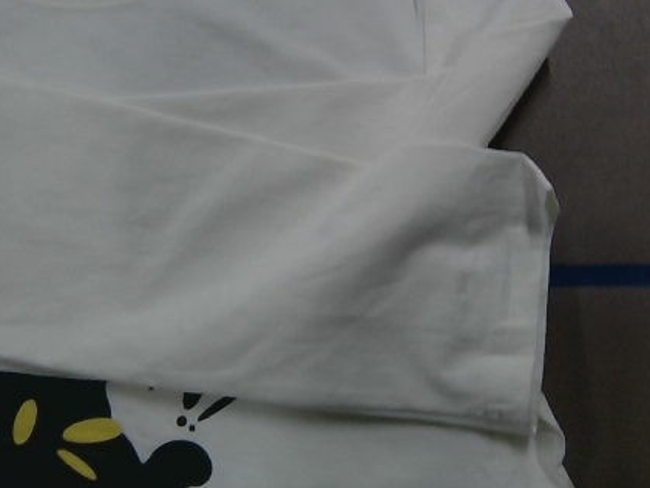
1. Can you tell how far point [152, 42] is from the camera?
1) 0.595 m 2) 0.373 m 3) 0.234 m
2)
2. How far back from the lens is point [555, 377]?
1) 0.139 m 2) 0.302 m
2)
3. Estimate depth: point [605, 365].
1) 0.298 m 2) 0.496 m 3) 0.179 m 4) 0.108 m
1)
4. In this picture, how far from the camera is point [533, 179]?
1) 0.301 m 2) 0.150 m
1)
5. From where this photo was taken, how far away is point [124, 485]?
1) 0.326 m 2) 0.197 m
1)
